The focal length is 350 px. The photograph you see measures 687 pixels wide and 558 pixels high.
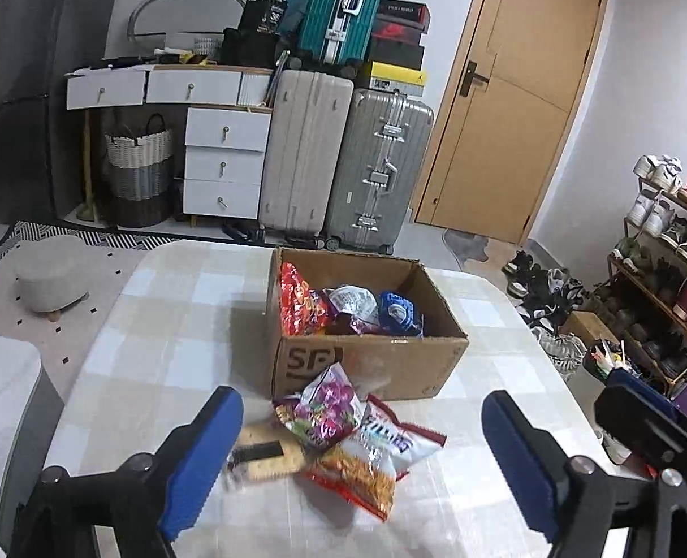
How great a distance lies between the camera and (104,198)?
1.488 m

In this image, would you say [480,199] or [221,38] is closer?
[221,38]

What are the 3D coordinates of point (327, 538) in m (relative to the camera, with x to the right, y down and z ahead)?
(-0.017, 0.229, 0.247)

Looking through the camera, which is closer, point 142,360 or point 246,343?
point 142,360

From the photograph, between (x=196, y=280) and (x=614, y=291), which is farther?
(x=614, y=291)

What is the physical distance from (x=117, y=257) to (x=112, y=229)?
286 millimetres

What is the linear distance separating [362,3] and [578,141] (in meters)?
1.786

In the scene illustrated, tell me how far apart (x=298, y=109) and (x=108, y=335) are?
3.802ft

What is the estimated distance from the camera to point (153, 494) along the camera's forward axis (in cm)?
6.0

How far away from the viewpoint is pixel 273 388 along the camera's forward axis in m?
0.363

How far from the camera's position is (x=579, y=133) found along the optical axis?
190.1cm

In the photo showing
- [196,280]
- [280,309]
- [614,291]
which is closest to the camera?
[280,309]

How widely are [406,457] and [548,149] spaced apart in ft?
8.012

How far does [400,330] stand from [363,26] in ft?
4.368

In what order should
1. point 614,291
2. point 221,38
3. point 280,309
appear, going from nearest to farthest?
point 280,309
point 221,38
point 614,291

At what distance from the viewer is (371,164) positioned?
1.411m

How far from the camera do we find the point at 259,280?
557mm

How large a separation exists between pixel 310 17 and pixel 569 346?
5.585 ft

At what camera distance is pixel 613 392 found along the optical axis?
0.104m

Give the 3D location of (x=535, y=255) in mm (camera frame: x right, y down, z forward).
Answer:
(1380, -185, 2248)

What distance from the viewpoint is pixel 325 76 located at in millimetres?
1206

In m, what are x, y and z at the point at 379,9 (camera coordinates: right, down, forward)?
(0.143, -1.235, 1.237)

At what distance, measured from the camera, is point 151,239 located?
4.638 ft
